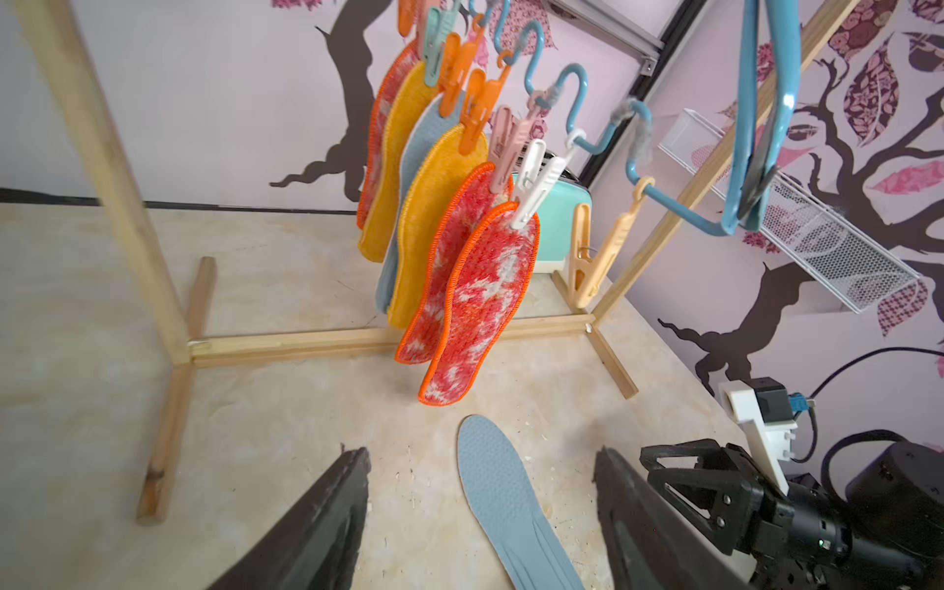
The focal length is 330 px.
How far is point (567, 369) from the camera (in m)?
0.558
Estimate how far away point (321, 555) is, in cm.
7.4
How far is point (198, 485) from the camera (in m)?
0.283
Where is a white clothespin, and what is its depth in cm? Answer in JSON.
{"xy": [532, 189], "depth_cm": 24.1}
